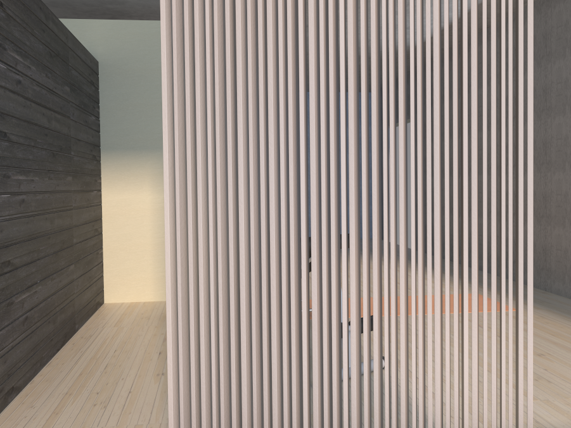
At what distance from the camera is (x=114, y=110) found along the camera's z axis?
16.2ft

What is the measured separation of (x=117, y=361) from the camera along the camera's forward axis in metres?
3.33

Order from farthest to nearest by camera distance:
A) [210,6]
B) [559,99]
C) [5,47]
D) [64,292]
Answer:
[559,99], [64,292], [5,47], [210,6]

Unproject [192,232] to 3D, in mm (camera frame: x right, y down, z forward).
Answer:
(-263, 51, 1584)

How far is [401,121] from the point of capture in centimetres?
165

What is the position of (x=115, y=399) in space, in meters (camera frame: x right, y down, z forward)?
(-0.83, 0.90, 2.75)

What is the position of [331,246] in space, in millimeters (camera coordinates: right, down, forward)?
(133, 95, 1641)

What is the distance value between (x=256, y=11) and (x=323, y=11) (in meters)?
0.19

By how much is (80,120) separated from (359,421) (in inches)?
132

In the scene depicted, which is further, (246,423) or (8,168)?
(8,168)

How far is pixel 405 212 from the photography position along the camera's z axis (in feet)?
5.54

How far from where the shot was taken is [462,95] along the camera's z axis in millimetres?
1668

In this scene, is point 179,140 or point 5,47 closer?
point 179,140

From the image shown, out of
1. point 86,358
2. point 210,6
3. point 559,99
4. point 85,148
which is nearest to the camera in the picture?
point 210,6

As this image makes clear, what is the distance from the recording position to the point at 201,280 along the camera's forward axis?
5.23ft

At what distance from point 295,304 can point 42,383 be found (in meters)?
1.98

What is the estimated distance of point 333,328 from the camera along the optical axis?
1652 millimetres

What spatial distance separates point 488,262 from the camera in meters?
6.44

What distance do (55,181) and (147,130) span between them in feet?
5.19

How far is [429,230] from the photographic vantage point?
5.49 ft

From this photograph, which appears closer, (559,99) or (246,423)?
(246,423)

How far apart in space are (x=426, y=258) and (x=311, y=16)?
21.4ft

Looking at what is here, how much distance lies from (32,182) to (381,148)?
802 cm
